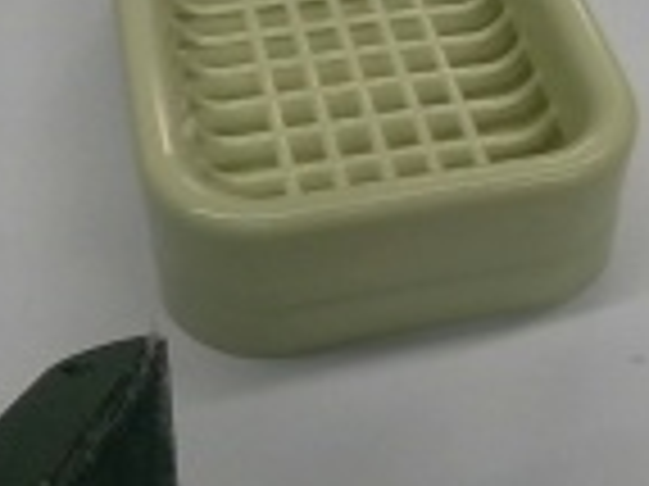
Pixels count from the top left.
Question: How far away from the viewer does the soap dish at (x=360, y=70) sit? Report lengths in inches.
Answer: 7.9

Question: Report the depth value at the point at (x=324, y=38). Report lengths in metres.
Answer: 0.210

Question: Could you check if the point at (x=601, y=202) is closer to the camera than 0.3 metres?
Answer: Yes

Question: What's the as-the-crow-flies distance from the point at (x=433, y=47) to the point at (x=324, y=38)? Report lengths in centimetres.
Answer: 2.3

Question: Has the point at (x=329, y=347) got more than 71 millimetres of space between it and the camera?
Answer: Yes

